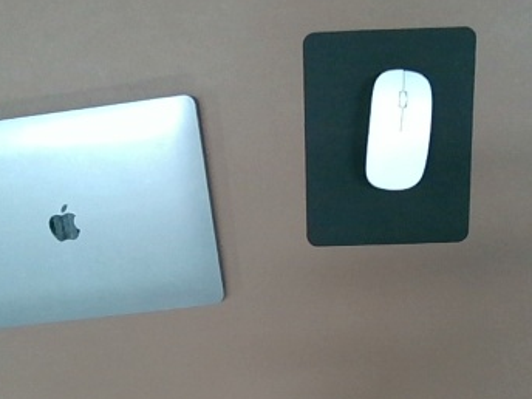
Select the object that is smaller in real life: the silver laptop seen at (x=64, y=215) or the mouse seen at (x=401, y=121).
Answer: The mouse.
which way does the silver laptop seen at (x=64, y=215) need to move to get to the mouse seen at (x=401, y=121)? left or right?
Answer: Right.
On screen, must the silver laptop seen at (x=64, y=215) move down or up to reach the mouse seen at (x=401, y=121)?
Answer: Up.
